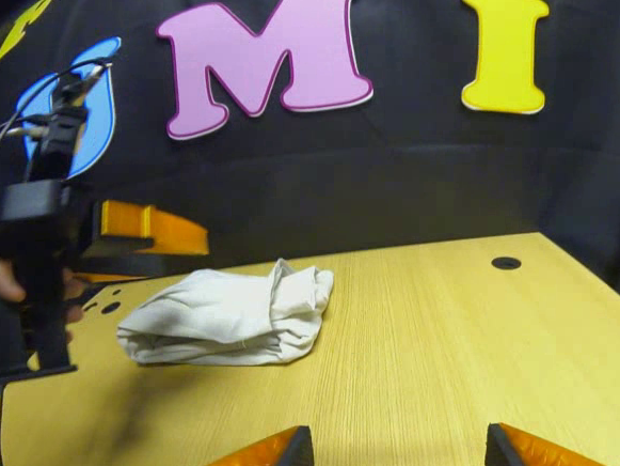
- Is the separation between point x=350, y=216 and the camera under 1000 mm? Return JSON.
- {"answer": true}
- how far between point x=376, y=432 and point x=434, y=62
Measure in millimeters. Return JSON.
- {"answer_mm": 632}
- Estimate the distance from the camera to point x=376, y=432. Measure in millimeters. Return JSON.
- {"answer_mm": 268}
- What's the depth of point x=434, y=62 in this frame, in millimeters? Return JSON.
- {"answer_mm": 511}
